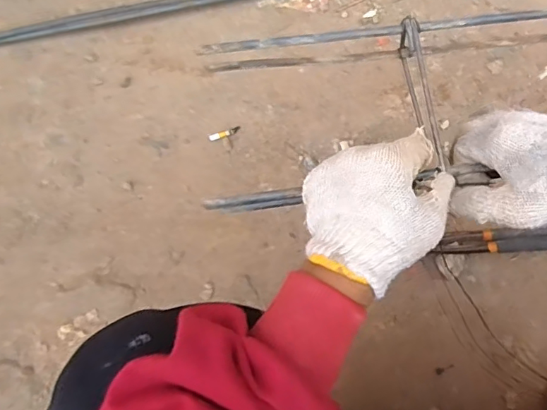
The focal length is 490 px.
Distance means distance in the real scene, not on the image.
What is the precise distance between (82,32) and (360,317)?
2.133ft

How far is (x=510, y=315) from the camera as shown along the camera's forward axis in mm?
620

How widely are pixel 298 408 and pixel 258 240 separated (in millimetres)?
428

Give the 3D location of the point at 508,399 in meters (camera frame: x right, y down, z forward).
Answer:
(0.296, 0.239, 0.618)

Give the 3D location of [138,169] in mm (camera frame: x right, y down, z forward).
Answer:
(-178, -56, 719)

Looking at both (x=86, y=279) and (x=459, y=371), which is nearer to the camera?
(x=459, y=371)

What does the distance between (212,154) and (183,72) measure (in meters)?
0.130

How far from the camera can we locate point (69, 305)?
2.308ft

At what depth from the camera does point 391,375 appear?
0.635 m

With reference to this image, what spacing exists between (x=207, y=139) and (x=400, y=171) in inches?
17.56

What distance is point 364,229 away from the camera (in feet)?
1.032

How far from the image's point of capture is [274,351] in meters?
0.299

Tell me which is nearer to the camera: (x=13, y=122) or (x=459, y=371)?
(x=459, y=371)

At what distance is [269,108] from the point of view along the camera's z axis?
27.84 inches

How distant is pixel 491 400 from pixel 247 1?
0.647 meters

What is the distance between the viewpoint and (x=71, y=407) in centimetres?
34.9

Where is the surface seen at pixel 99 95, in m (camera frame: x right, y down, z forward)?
(-0.242, -0.163, 0.740)

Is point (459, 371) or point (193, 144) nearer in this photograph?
point (459, 371)

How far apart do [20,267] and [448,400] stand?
22.33 inches

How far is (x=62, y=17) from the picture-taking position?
0.775 metres

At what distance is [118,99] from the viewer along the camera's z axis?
0.738m
